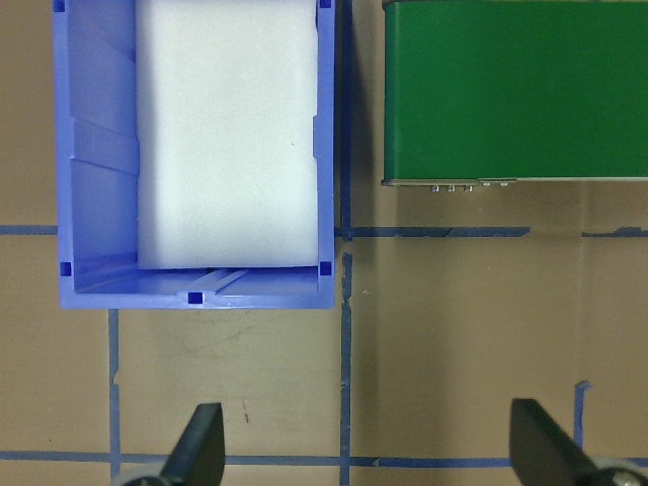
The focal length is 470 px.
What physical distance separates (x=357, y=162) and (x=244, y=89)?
129 millimetres

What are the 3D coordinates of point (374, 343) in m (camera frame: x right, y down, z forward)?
(0.047, 0.103, 0.479)

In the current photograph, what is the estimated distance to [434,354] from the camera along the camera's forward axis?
47.8cm

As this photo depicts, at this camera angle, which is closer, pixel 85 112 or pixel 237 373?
pixel 85 112

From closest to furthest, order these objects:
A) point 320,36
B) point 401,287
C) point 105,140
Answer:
1. point 320,36
2. point 105,140
3. point 401,287

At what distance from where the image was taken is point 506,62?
0.393 metres

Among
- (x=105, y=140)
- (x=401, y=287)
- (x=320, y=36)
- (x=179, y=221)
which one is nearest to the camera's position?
(x=320, y=36)

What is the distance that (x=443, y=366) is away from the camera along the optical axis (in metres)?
0.478

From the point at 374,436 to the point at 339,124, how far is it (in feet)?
1.055

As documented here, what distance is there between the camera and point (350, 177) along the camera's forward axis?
47.1 centimetres

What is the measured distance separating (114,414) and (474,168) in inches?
17.09

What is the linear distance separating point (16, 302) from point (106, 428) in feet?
0.533

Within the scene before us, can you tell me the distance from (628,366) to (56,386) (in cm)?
59.0

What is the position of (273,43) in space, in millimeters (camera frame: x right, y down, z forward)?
(-51, -188, 438)

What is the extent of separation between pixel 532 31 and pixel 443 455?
0.409 m

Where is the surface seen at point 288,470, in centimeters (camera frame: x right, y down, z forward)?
(-4.2, 23.7, 48.8)

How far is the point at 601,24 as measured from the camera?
1.277 ft

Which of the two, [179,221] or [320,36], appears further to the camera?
[179,221]

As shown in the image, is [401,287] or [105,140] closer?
[105,140]

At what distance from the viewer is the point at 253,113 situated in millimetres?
442

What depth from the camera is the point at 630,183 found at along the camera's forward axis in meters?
0.463

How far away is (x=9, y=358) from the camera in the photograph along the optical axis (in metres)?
0.491

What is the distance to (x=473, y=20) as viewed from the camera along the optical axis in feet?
1.286
